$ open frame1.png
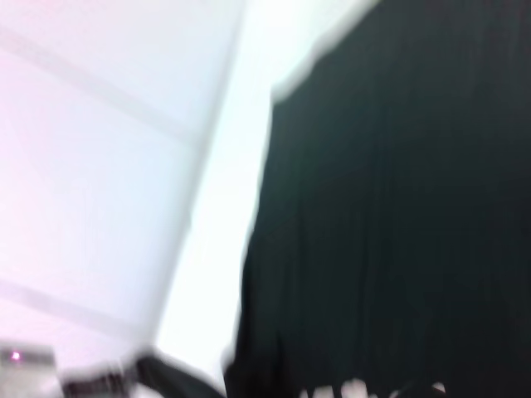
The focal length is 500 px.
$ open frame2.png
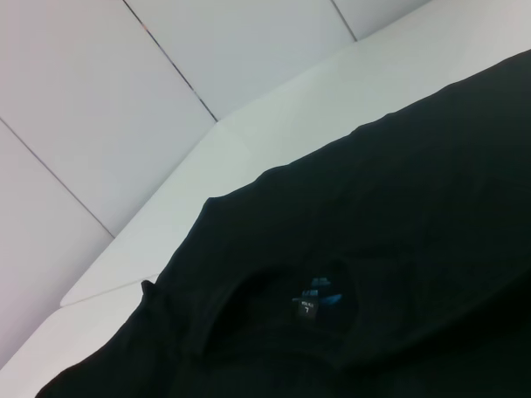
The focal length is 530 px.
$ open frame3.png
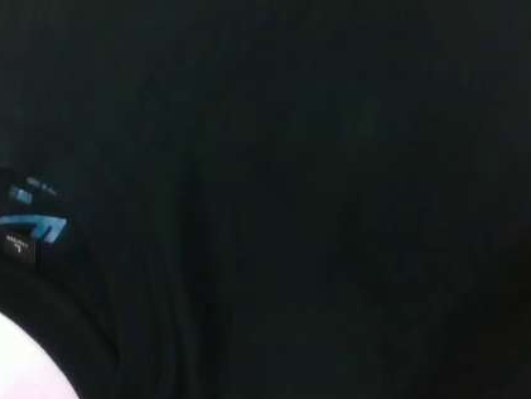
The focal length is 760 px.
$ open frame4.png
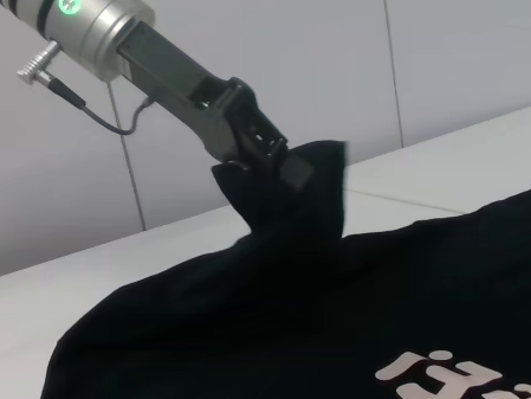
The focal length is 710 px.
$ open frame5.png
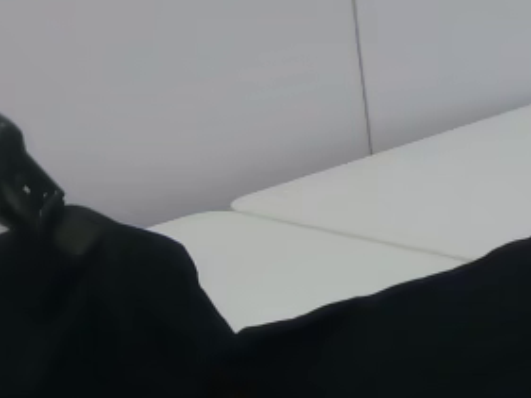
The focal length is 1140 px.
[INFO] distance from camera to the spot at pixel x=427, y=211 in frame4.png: 71 centimeters
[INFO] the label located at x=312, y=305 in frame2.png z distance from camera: 39 centimeters
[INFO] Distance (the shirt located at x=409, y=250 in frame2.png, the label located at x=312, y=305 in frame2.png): 8 centimeters
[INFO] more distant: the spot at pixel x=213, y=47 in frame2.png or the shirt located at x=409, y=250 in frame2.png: The spot at pixel x=213, y=47 in frame2.png
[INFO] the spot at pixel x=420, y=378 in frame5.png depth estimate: 53 centimeters
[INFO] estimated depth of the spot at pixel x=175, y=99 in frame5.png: 96 centimeters
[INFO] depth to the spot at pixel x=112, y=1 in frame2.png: 114 centimeters
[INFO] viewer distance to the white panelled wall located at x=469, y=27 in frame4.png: 106 centimeters
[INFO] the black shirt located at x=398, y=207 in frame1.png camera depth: 45 centimeters
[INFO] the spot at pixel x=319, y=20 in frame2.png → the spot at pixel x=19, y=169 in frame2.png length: 61 centimeters
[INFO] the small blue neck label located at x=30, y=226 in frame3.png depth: 35 centimeters
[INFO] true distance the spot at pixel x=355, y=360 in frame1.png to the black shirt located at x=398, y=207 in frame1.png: 14 centimeters
